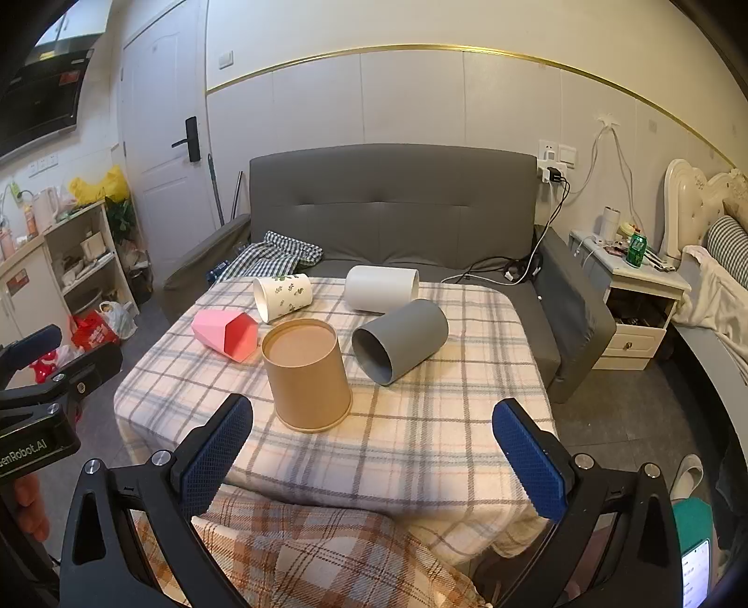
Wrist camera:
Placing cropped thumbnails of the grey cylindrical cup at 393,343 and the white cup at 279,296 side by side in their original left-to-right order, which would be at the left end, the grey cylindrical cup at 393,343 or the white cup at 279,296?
The white cup
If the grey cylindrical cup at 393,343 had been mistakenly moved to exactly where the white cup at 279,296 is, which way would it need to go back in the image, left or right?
Right
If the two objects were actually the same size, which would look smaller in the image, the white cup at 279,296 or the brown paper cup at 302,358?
The white cup
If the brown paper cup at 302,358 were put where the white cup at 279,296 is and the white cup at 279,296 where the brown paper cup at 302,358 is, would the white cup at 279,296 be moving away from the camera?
No
